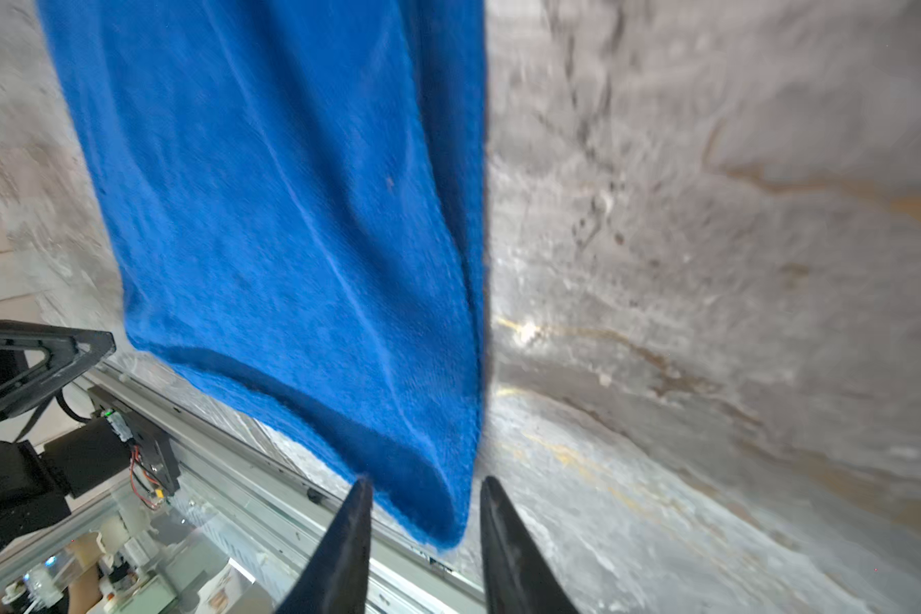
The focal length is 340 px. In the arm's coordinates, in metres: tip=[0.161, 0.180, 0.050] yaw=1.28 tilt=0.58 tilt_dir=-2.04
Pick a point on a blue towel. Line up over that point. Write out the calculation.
Blue towel: at (279, 126)
Where the gripper would land: (474, 422)
Offset right in the picture ≈ -0.066 m
Offset up in the picture ≈ 0.090 m
Picture right, in the arm's axes = (cos(yaw), sin(yaw)) = (cos(1.28), sin(1.28)) = (0.287, 0.958)
Picture up, in the arm's axes = (-sin(yaw), cos(yaw)) = (-0.958, 0.287)
Move = offset right · picture right + offset up · picture up = -0.066 · (0.287, 0.958) + 0.090 · (-0.958, 0.287) = (-0.105, -0.037) m
Target = tip + move = (0.161, 0.180) + (-0.105, -0.037) = (0.056, 0.143) m
Length of the move = √((-0.105)² + (-0.037)²) = 0.111 m
Lined up to begin with (within 0.02 m)? 0.111 ≥ 0.02, so no
